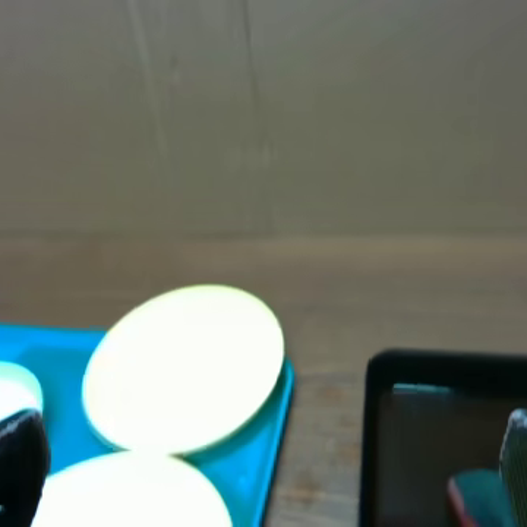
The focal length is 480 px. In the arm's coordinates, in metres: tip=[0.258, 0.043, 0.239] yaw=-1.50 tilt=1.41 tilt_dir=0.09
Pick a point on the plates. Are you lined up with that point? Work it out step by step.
Plates: at (185, 366)
Where the gripper would land, going straight down: below the image
Offset right in the image: about -0.114 m
Offset up in the image: about 0.258 m
Image right, in the arm's axes = (cos(yaw), sin(yaw)) = (cos(-1.50), sin(-1.50)) = (0.071, -0.997)
Image up, in the arm's axes = (-sin(yaw), cos(yaw)) = (0.997, 0.071)
Move = offset right * image right + offset up * image up = -0.114 * (0.071, -0.997) + 0.258 * (0.997, 0.071) = (0.249, 0.132) m
New position = tip + move = (0.258, 0.043) + (0.249, 0.132) = (0.507, 0.175) m
Length of the move = sqrt(0.249^2 + 0.132^2) = 0.282 m
Lined up (within 0.02 m)? 0.282 >= 0.02, so no
